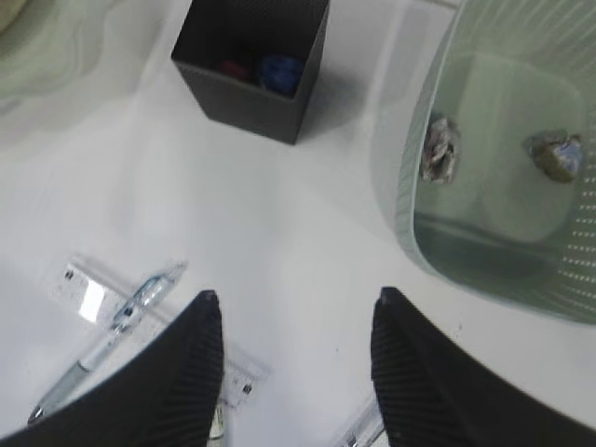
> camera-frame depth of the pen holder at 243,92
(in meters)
0.262 meters.
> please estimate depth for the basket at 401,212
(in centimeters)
28.1 centimeters.
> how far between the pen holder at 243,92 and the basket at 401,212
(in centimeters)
11.9 centimeters.
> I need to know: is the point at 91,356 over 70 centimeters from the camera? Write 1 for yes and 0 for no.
0
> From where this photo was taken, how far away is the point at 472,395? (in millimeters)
72 millimeters.
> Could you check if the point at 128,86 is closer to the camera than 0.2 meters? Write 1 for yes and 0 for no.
0
